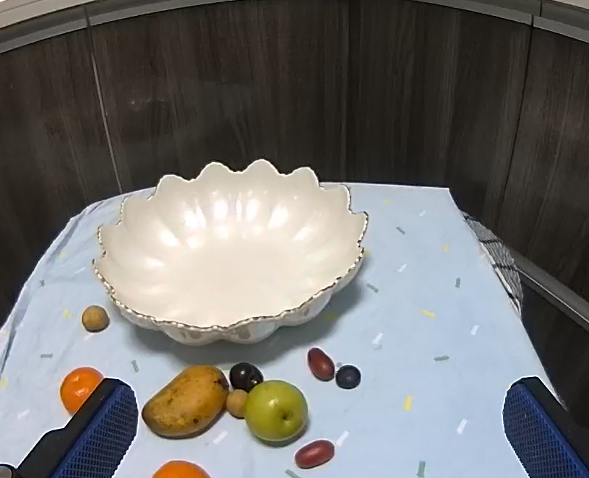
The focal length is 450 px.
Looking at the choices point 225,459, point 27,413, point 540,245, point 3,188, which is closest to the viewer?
point 225,459

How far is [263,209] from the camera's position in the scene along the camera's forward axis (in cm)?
55.2

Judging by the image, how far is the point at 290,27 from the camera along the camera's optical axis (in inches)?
27.35

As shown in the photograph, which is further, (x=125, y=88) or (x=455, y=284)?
(x=125, y=88)

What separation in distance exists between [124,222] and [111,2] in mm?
332

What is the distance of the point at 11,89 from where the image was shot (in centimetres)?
52.4

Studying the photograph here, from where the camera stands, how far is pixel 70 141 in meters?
0.61

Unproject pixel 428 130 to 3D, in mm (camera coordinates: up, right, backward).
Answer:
(170, 206, -654)

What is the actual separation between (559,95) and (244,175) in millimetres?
399

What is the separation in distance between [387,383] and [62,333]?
0.33 m

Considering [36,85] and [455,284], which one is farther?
[36,85]

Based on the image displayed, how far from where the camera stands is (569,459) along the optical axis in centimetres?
6.8

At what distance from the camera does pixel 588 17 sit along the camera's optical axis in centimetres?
35.7

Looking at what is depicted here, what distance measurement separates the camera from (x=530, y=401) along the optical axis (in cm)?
8.8

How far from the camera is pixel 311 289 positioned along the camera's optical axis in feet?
1.48

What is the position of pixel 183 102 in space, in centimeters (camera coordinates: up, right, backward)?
(21.8, -18.0, -67.6)

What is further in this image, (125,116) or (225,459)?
(125,116)

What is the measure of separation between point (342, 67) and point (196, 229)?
447mm

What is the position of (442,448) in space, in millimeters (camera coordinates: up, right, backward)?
(-161, 112, -302)

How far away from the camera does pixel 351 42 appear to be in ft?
2.46

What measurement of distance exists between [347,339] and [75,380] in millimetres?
248

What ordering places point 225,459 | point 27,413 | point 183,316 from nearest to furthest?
point 225,459, point 27,413, point 183,316
